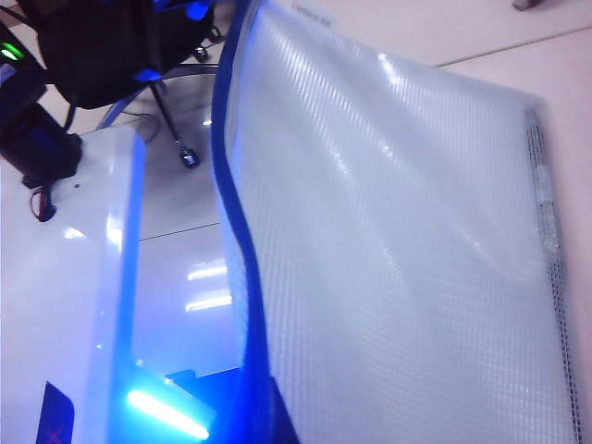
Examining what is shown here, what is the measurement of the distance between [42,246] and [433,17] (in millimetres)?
430

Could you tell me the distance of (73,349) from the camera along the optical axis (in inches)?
12.47

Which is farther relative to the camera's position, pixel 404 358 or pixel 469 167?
pixel 469 167

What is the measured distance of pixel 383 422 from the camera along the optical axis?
231mm

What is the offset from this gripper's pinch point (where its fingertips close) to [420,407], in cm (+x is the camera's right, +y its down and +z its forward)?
(7.5, 6.7, 13.9)

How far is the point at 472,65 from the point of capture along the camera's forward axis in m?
0.371

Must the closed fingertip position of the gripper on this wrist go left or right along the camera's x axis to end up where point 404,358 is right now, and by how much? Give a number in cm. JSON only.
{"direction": "right", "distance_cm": 7.0}

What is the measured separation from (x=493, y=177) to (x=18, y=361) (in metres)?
0.383

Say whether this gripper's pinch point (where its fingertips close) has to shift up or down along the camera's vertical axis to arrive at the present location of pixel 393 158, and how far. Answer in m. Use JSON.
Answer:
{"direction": "up", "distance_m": 0.086}

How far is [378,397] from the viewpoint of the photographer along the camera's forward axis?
0.239m

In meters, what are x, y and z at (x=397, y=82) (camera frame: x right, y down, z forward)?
(0.087, -0.125, 0.383)

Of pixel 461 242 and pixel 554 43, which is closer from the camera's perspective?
pixel 461 242

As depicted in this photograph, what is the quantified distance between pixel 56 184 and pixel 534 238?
427 mm

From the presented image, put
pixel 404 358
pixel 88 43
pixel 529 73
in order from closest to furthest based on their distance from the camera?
pixel 404 358 → pixel 529 73 → pixel 88 43

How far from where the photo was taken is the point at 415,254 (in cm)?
28.5

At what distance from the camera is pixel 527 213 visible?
0.929 ft

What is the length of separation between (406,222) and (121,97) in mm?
1187

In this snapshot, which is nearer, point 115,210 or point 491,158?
point 491,158

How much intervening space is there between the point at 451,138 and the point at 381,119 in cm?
6.0

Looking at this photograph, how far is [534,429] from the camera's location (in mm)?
218

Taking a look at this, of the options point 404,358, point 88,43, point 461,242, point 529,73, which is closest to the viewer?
point 404,358

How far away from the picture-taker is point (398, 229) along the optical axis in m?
0.298

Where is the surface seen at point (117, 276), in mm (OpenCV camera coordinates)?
(-151, 46, 347)

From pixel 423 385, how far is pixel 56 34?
1.499 metres

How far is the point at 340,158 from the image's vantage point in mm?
333

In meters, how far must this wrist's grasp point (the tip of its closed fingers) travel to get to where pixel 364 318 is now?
0.176

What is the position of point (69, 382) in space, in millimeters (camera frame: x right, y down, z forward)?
(-166, 116, 303)
